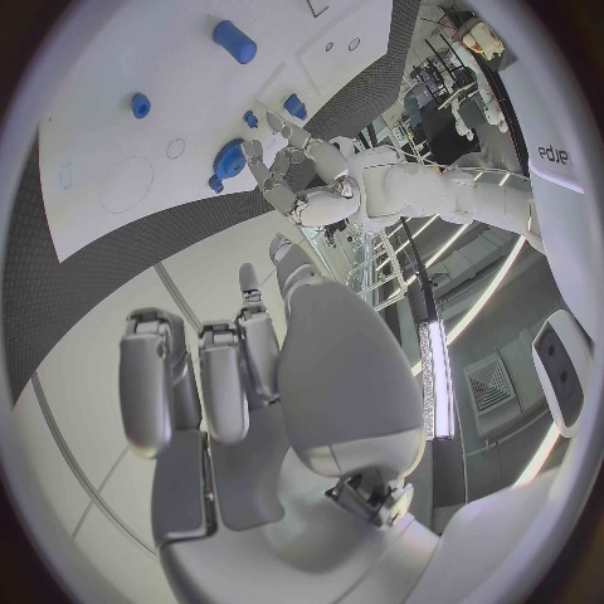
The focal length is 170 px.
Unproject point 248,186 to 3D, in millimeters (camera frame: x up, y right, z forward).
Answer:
(209, -109, 345)

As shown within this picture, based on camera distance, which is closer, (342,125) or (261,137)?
(261,137)

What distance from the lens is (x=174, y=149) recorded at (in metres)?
0.126

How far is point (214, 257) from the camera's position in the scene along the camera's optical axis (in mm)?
1038

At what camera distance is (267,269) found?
1.179m

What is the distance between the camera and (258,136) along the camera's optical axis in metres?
0.216

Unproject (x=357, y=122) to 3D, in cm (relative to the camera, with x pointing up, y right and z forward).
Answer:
(43.8, 18.8, 38.8)

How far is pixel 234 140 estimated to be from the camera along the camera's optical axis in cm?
18.8

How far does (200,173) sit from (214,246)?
0.967 meters

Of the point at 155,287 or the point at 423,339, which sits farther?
the point at 155,287

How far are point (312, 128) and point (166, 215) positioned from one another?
0.320 metres

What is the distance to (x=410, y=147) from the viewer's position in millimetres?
2477

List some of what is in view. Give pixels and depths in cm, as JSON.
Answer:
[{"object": "disc", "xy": [230, 159], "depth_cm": 19.9}]

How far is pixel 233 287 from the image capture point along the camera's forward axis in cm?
105.8

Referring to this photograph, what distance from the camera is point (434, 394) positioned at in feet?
1.513

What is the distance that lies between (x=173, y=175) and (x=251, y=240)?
1047 millimetres

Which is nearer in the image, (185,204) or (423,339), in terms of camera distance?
(185,204)

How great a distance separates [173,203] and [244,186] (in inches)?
6.95
